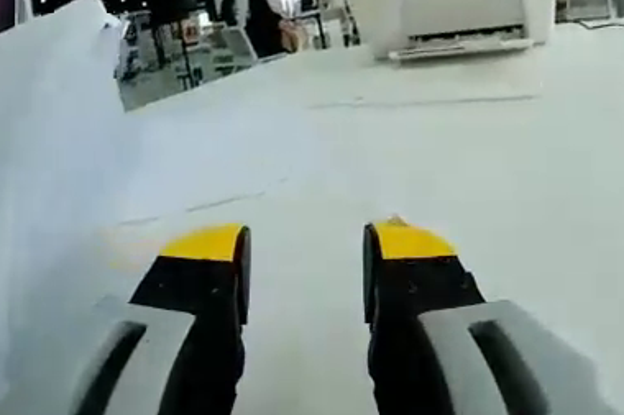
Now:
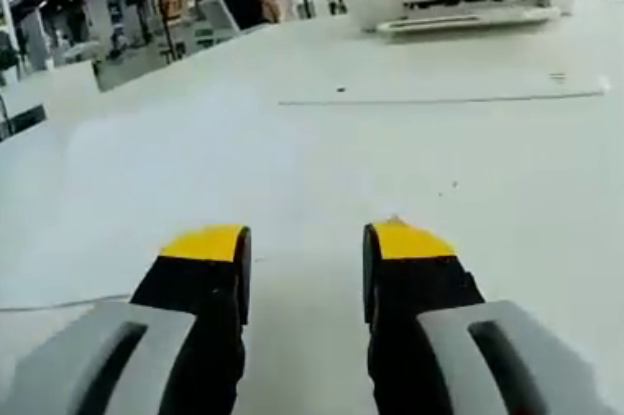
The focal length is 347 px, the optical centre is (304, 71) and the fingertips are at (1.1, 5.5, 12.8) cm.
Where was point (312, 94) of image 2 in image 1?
[325, 109]
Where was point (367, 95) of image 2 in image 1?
[377, 102]
